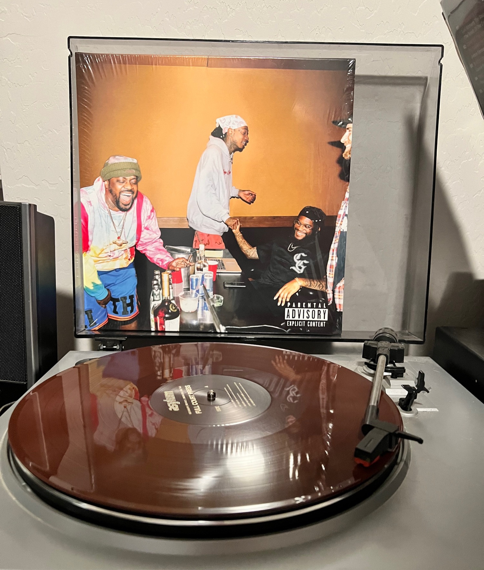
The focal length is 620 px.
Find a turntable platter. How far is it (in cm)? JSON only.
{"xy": [196, 434], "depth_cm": 46.9}
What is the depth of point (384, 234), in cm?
73.0
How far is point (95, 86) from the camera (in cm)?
68.2
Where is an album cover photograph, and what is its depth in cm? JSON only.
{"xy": [213, 193], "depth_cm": 69.9}
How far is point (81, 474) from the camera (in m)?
0.428
